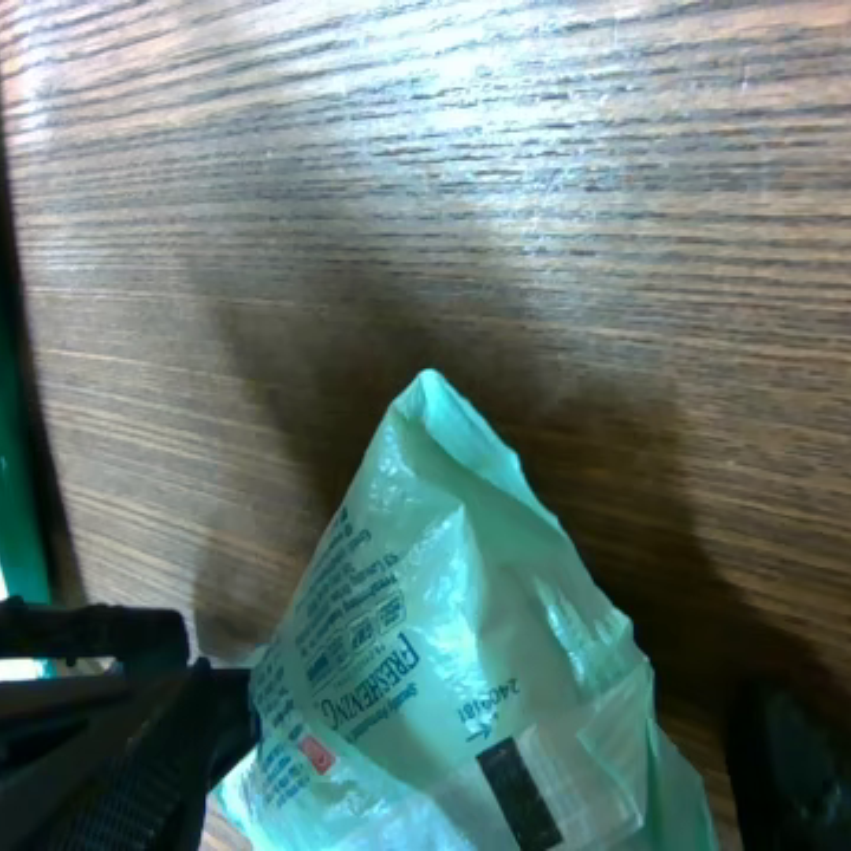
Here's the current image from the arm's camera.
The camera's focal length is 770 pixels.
How far laterally do the gripper fingers have to travel to be aligned with the green packet at 452,696? left 0.2 cm
Looking at this wrist-camera photo, should the end effector go up or down to be pointed right at the green packet at 452,696? up
